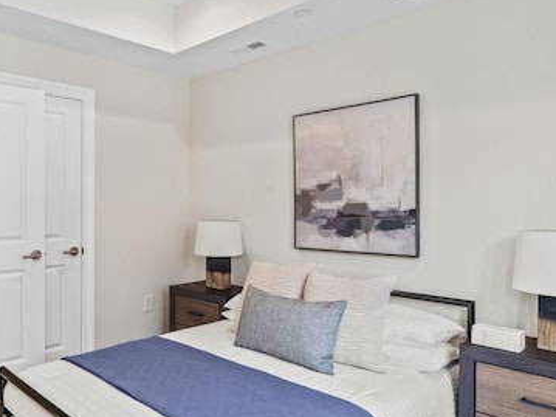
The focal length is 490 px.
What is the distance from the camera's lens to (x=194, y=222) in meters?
4.51

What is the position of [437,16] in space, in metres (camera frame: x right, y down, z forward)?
(0.89, -1.11, 3.04)

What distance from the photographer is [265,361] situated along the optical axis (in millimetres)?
2485

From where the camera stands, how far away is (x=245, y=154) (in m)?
4.05

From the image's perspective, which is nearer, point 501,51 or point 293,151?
point 501,51

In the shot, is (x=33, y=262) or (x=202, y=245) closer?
(x=33, y=262)

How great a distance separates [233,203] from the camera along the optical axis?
13.6 feet

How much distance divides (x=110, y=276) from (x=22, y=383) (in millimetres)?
1840

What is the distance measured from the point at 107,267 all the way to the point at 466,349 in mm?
2626

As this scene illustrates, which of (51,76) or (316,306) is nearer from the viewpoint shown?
(316,306)

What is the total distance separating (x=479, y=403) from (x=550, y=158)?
49.0 inches

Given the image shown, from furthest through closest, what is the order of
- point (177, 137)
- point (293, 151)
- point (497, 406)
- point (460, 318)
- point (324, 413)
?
point (177, 137) → point (293, 151) → point (460, 318) → point (497, 406) → point (324, 413)

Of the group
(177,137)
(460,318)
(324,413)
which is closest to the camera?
(324,413)

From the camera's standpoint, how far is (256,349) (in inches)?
103

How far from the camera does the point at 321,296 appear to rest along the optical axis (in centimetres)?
283

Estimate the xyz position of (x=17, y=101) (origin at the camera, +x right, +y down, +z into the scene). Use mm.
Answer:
(-1769, -731, 3098)

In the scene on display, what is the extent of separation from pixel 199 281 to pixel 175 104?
5.29ft

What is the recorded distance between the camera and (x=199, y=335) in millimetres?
2936

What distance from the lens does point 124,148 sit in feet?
12.9

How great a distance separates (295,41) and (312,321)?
6.72ft

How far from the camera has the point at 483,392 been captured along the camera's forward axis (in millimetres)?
2464

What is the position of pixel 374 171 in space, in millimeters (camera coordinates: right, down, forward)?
(579, -236, 3263)

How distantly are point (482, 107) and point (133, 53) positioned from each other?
2425mm
